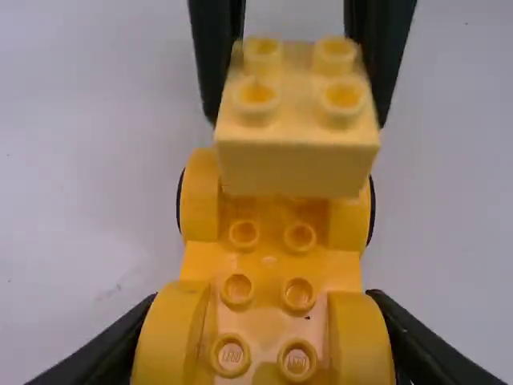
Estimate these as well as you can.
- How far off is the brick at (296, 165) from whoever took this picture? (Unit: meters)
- Depth: 0.066 m.
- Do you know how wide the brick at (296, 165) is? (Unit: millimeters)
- roughly 32 mm
